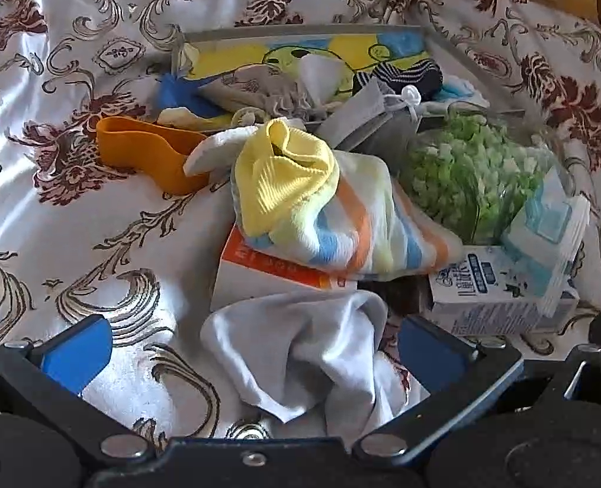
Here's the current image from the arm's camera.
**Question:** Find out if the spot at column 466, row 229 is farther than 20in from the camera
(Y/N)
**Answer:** N.

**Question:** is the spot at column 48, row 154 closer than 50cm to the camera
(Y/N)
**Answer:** Y.

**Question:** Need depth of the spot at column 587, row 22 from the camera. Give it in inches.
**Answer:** 19.8in.

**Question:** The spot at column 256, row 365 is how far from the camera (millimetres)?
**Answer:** 212mm.

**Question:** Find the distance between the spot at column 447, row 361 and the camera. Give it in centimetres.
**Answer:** 10.6cm.

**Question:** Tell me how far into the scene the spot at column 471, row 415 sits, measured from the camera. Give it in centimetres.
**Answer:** 7.2cm.

